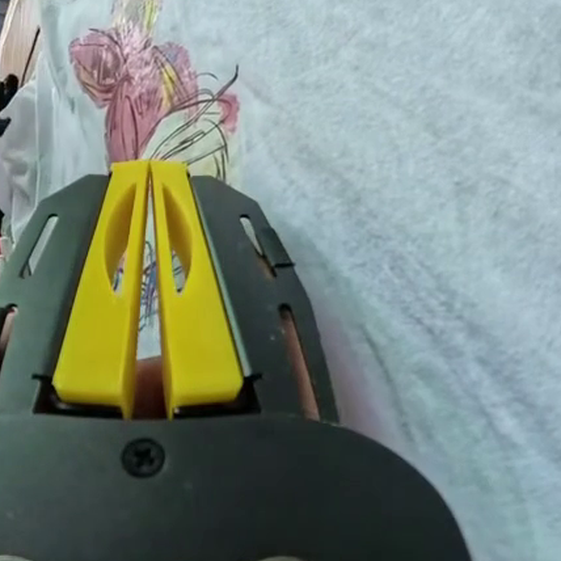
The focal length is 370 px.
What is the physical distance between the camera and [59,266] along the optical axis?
72mm

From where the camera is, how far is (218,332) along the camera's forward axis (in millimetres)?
75

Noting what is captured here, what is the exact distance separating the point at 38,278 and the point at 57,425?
36 mm

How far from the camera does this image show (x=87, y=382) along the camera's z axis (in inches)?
2.36

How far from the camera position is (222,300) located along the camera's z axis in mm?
80

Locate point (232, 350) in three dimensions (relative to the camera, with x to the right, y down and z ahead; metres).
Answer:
(-0.009, 0.014, 0.073)

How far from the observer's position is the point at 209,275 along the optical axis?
0.271 feet

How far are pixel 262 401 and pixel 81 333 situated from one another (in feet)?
0.121

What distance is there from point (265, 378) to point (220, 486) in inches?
0.93

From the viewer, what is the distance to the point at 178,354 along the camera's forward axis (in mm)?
69

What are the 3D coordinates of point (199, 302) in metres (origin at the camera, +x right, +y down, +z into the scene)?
(-0.017, 0.005, 0.078)

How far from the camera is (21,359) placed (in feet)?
0.188

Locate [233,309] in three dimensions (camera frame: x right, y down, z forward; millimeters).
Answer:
(-10, 6, 78)

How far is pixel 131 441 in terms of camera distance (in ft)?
0.169

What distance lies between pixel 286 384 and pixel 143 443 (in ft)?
0.094

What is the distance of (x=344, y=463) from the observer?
58 millimetres

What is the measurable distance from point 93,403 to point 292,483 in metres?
0.036
